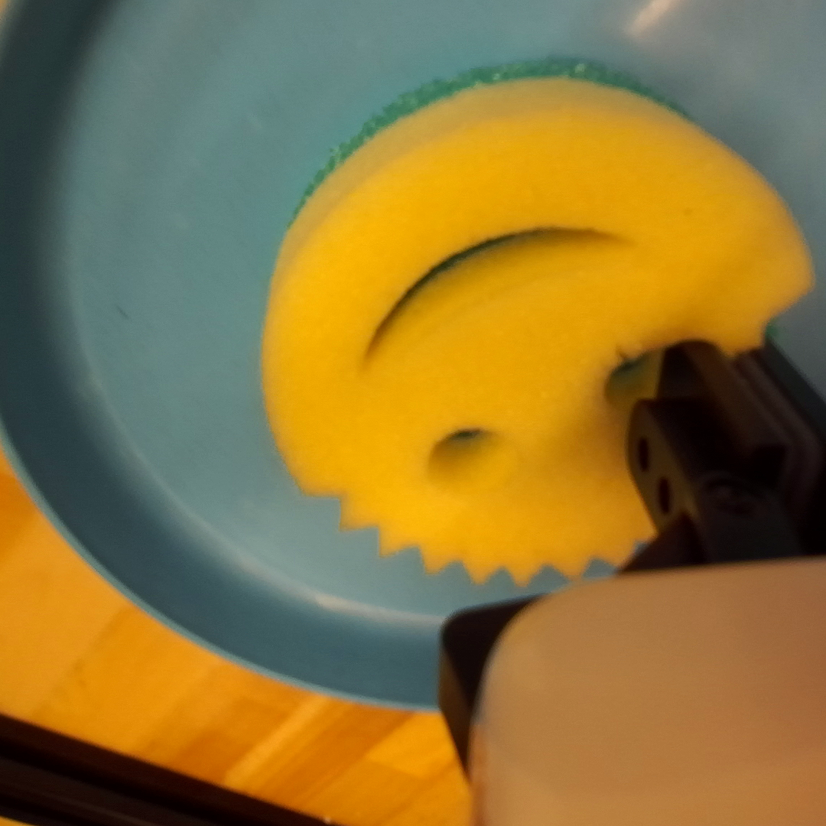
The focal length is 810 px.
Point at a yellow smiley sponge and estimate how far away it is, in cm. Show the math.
Position in the image: (534, 233)
Edges: (374, 526), (651, 95)
Size in pixels = sqrt((651 - 374)^2 + (526 - 95)^2) = 512 px
Real size ≈ 9.6 cm
Distance from the camera = focal length * real size / size in pixels = 810 * 9.6 / 512 = 15.2 cm
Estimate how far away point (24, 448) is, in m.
0.173
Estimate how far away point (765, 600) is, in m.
0.075
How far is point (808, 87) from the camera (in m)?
0.163
